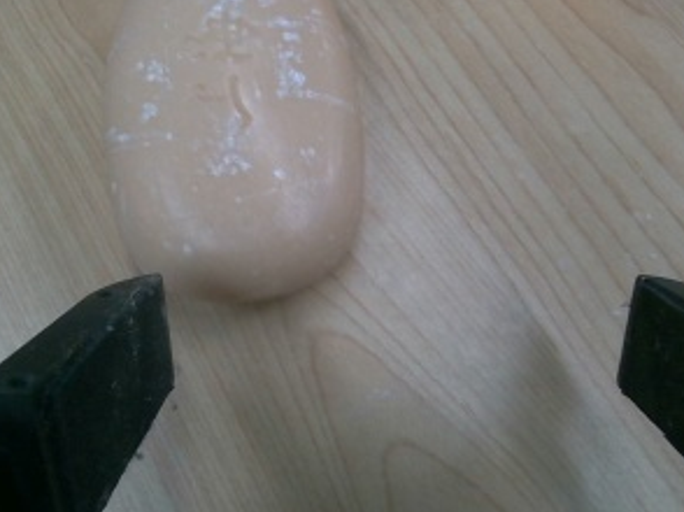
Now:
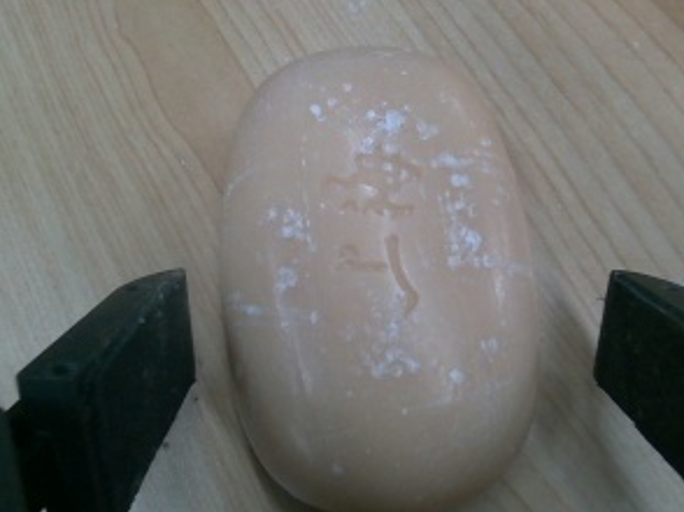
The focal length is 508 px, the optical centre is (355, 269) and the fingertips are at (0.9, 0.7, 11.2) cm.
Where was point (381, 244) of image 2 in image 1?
[225, 82]
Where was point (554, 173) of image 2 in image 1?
[399, 59]
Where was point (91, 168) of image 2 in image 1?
[5, 66]
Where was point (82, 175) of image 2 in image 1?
out of view
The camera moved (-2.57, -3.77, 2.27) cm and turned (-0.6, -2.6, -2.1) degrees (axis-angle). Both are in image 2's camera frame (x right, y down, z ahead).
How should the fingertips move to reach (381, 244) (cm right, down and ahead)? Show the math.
In image 1: (225, 82)
Lens distortion: small
With the camera's turn undone = (225, 82) rotated by (0.6, 2.6, 2.1) degrees = (256, 74)
Shift in y = 74 − 244 = -170 px
Pixels from centre = 74 − 269 = -195 px
Depth = (focal length × move down − pixels from centre × move ahead) ÷ shift = (508 × (-3.77) − (-195) × 2.27) ÷ (-170) = (-1915.16 − (-442.65)) ÷ (-170) = -1472.51 ÷ (-170) = 8.7 cm
Right of the camera = (x − centre x) × depth ÷ focal length = (381 − 355) × 8.7 ÷ 508 = 0.4 cm
Down from the camera = (y − centre y) × depth ÷ focal length = (244 − 269) × 8.7 ÷ 508 = -0.4 cm
Offset = (right, down, depth) − fingertips = (0.4, -0.4, 8.7) − (0.9, 0.7, 11.2) = (-0.5, -1.1, -2.5) cm
Is that point where the fingertips would close? maybe
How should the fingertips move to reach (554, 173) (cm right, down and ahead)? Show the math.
In image 1: (399, 59)
Lens distortion: small
With the camera's turn undone = (399, 59) rotated by (0.6, 2.6, 2.1) degrees = (430, 54)
Shift in x = 430 − 554 = -124 px
Pixels from centre = 430 − 355 = 75 px
Depth = (focal length × move right − pixels from centre × move ahead) ÷ shift = (508 × (-2.57) − 75 × 2.27) ÷ (-124) = (-1305.56 − 170.25) ÷ (-124) = -1475.81 ÷ (-124) = 11.9 cm
Right of the camera = (x − centre x) × depth ÷ focal length = (554 − 355) × 11.9 ÷ 508 = 4.7 cm
Down from the camera = (y − centre y) × depth ÷ focal length = (173 − 269) × 11.9 ÷ 508 = -2.2 cm
Offset = (right, down, depth) − fingertips = (4.7, -2.2, 11.9) − (0.9, 0.7, 11.2) = (3.8, -2.9, 0.7) cm
Is that point where the fingertips would close? no
